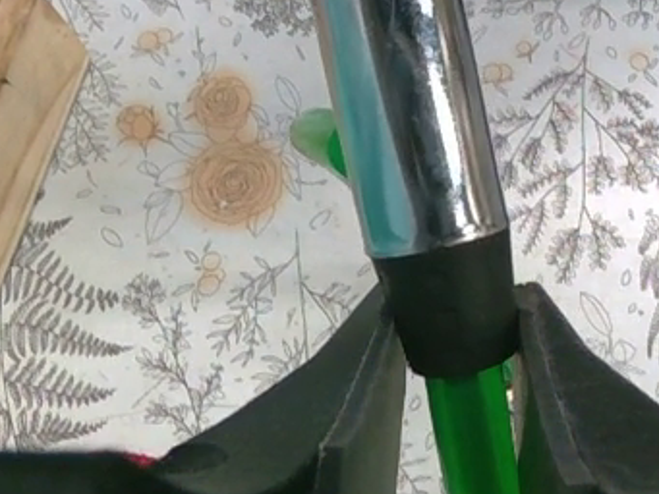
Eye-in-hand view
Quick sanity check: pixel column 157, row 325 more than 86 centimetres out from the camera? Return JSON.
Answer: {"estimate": false}
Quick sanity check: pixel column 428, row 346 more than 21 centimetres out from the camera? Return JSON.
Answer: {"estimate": false}
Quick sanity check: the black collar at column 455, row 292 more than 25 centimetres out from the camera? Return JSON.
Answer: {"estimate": false}
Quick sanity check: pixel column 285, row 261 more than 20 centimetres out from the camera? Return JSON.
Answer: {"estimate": true}
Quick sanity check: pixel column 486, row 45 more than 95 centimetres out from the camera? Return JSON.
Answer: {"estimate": false}
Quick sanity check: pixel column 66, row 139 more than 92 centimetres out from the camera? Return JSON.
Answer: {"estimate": false}
